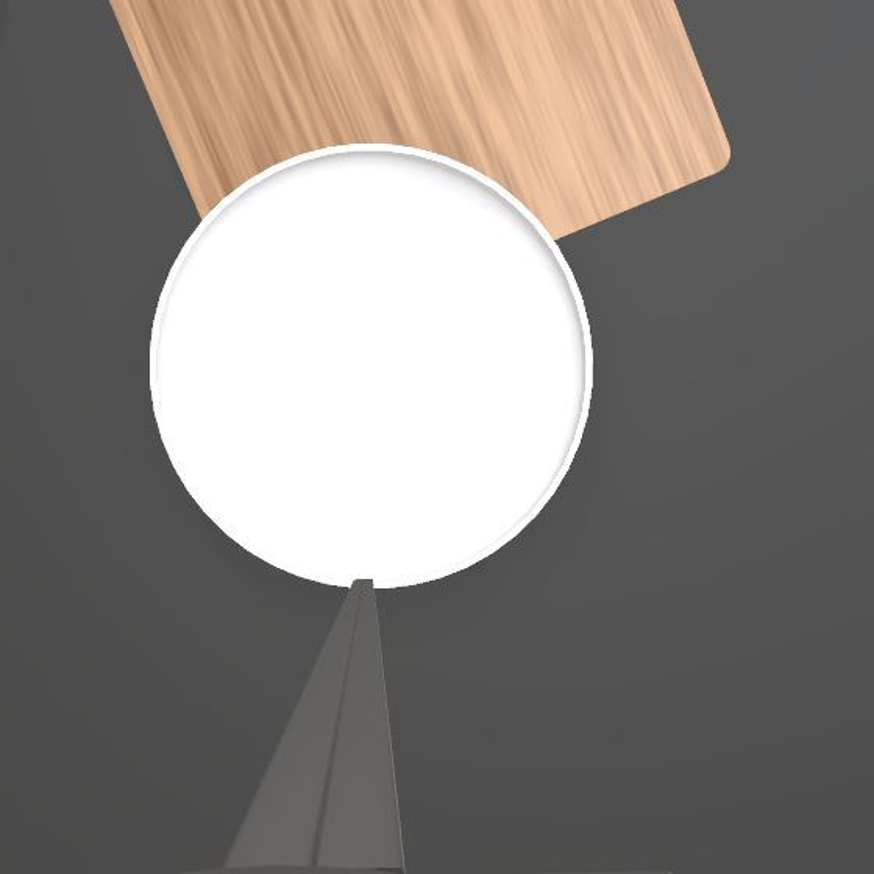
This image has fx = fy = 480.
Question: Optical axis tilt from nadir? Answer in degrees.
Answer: 2

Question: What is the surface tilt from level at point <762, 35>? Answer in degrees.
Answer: 0

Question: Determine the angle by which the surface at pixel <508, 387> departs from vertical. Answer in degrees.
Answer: 90

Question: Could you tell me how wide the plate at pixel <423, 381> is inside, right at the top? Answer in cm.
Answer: 18.4

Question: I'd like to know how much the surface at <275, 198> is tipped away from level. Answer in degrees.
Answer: 26

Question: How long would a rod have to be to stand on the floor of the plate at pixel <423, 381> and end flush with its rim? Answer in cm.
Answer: 1.3

